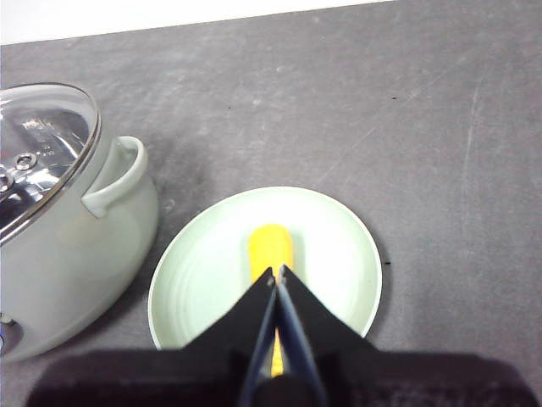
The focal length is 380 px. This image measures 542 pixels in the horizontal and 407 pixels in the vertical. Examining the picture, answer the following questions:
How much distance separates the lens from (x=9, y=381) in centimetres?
33.6

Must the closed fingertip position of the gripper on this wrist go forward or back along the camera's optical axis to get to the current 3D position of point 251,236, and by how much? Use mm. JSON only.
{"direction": "forward", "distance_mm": 211}

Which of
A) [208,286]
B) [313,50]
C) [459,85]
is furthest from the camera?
[313,50]

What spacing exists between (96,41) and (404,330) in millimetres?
848

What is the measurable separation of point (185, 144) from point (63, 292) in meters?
0.27

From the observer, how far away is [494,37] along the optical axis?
1.750ft

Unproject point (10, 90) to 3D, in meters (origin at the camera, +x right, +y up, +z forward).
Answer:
(-0.280, 0.118, 0.401)

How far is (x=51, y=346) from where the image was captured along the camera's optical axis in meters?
0.32

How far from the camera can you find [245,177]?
1.480 ft

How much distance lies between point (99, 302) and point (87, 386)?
30.8 centimetres

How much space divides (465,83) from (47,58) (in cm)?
81.5

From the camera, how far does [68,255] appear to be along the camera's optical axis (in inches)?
11.38

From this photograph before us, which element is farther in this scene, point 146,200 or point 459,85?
point 459,85

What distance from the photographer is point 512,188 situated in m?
0.36

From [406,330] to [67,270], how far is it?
26.5 cm

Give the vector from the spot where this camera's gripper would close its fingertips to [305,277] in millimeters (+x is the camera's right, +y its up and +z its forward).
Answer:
(25, -42, 209)

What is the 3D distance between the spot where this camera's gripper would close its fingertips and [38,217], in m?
0.21

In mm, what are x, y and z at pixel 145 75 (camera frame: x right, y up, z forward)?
(-233, 224, 673)

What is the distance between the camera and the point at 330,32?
640 mm

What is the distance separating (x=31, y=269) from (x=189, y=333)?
13.0 cm

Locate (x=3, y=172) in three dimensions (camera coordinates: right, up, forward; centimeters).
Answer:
(-29.7, 3.2, 41.5)

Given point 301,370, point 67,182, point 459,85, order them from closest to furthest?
point 301,370 < point 67,182 < point 459,85

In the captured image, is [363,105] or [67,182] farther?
[363,105]

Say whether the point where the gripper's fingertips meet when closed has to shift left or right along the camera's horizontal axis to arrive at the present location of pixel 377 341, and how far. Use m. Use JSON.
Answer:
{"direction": "right", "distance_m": 0.077}

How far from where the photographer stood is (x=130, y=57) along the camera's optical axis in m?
0.73

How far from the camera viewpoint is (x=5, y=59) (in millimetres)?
865

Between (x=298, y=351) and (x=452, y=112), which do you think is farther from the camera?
(x=452, y=112)
